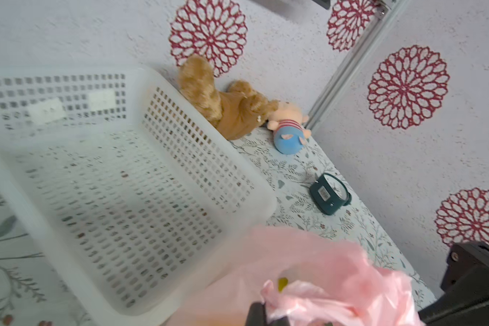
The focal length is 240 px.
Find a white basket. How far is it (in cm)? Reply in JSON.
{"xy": [125, 184], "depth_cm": 38.1}
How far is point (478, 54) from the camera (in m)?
0.555
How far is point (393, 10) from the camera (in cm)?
66.8
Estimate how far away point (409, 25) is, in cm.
65.8
